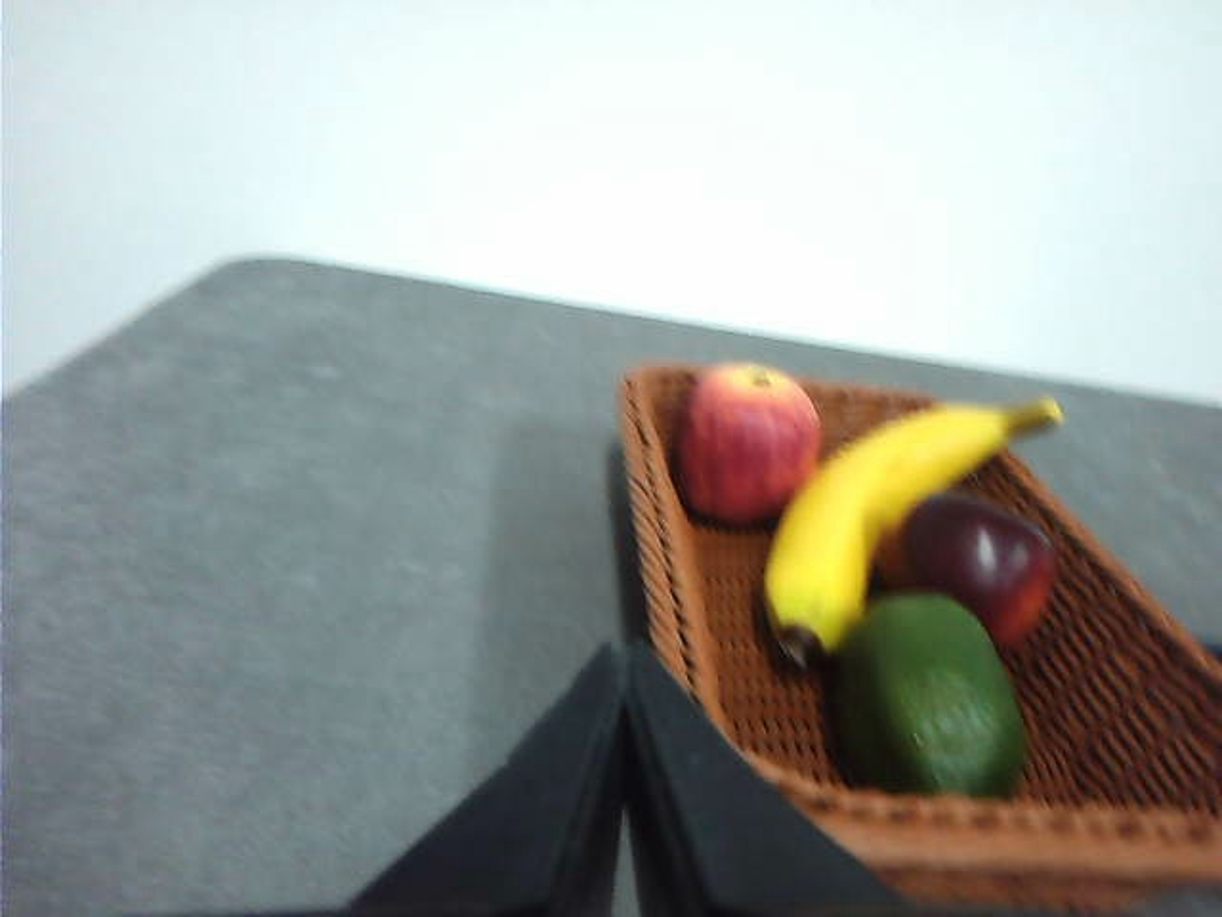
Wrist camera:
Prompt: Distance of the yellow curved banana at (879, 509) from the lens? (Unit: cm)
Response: 39.0 centimetres.

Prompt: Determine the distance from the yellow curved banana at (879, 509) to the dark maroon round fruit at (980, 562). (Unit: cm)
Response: 6.2 centimetres.

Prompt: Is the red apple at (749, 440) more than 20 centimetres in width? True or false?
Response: False.

